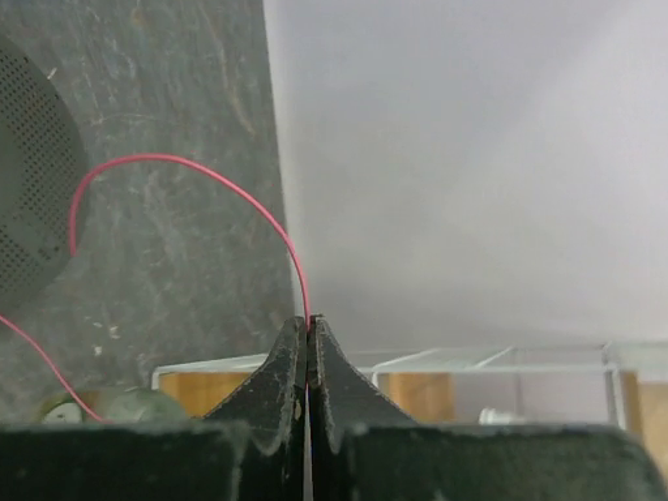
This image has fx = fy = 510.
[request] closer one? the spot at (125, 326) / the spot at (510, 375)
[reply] The spot at (125, 326).
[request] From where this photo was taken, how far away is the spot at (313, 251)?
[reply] 78.8 centimetres.
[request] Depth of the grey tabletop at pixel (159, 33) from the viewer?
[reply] 57.7 centimetres.
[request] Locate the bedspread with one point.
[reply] I'd need a view that shows the bedspread, and this one doesn't.
